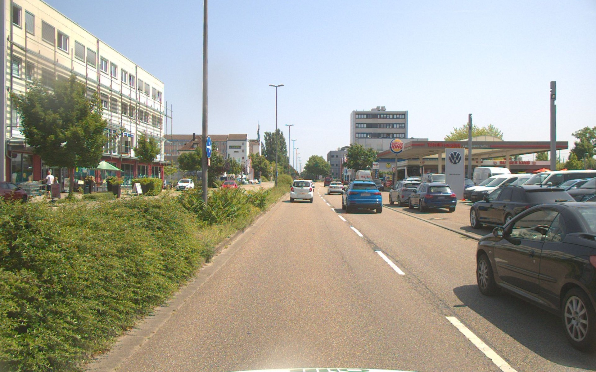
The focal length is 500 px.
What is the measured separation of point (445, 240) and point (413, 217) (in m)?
9.31

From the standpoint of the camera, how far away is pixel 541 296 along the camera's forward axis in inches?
226

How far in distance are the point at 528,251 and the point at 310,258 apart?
5.03 m

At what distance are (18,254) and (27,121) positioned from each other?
2957 centimetres

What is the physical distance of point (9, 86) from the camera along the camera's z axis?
3402 cm

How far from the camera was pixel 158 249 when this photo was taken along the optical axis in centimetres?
587

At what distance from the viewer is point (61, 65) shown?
3971 centimetres

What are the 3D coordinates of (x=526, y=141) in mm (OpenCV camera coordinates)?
(27193, -4811, 61026)

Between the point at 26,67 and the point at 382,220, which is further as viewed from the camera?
the point at 26,67

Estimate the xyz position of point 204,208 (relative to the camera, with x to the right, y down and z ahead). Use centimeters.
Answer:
(-274, 67, 1395)

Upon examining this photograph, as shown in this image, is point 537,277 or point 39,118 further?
point 39,118

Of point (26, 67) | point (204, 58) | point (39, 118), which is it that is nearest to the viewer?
point (204, 58)

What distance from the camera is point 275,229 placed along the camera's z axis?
53.7 feet

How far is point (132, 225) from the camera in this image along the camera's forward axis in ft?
17.2

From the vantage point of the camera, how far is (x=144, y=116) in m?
62.1

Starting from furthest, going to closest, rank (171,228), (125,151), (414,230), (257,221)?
(125,151)
(257,221)
(414,230)
(171,228)

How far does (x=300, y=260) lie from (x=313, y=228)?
6.86 m

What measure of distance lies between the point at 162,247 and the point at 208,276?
2.11 metres

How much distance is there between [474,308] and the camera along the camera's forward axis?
639 centimetres

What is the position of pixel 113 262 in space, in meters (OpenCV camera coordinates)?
(-1.64, 0.66, 4.33)

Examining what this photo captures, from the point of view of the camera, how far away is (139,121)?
197 feet

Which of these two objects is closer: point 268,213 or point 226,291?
point 226,291

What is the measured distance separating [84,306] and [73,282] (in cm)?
22
